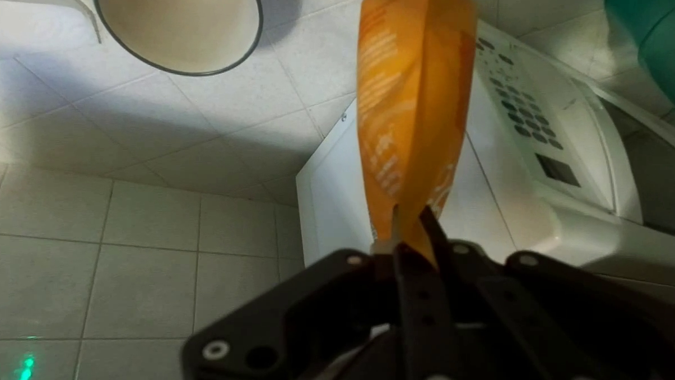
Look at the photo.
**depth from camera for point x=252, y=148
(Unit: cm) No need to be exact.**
51 cm.

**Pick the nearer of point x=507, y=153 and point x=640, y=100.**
Point x=507, y=153.

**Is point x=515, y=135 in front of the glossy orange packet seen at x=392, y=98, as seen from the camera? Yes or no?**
No.

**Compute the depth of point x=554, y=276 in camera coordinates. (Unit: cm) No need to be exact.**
11 cm.

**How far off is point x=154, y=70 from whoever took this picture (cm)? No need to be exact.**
40 cm.

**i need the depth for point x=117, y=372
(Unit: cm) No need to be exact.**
41 cm.

